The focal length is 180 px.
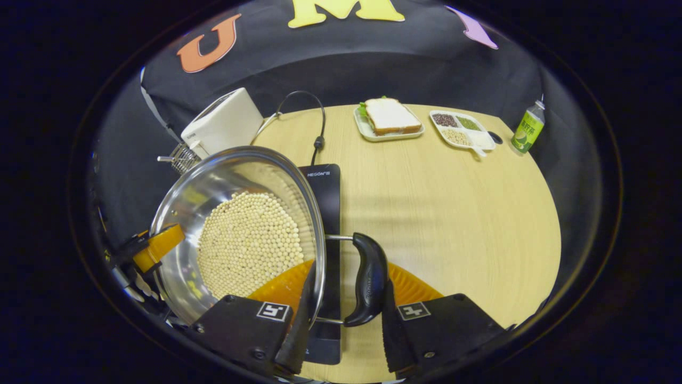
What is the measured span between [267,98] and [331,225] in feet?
1.82

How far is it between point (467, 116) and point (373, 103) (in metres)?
0.29

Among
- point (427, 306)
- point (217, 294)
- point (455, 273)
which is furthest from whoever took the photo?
point (455, 273)

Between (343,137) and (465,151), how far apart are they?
0.28 metres

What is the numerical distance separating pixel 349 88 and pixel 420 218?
1.678 feet

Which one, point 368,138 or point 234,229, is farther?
point 368,138

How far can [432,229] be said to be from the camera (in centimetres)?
23.2

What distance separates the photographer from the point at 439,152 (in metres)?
0.31

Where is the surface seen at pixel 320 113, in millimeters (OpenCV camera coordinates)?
(-64, -273, 442)

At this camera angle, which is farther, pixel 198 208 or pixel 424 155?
pixel 424 155

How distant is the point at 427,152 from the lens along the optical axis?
31.1 centimetres

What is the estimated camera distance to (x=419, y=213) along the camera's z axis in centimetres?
24.9

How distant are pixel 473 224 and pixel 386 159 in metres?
0.21

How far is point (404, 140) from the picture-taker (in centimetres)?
33.8

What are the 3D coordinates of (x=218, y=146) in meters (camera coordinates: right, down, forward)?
(-0.274, -0.125, 0.291)

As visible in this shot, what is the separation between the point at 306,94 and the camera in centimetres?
47.4

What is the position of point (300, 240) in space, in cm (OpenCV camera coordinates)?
(-4.6, 5.5, 17.8)

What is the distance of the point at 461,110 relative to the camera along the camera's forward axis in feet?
1.26

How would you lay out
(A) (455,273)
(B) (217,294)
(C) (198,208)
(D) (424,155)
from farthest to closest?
(D) (424,155), (C) (198,208), (A) (455,273), (B) (217,294)

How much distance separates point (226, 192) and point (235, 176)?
39mm

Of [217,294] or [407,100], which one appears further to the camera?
[407,100]

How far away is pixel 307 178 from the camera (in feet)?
0.79

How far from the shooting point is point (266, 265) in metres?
0.17
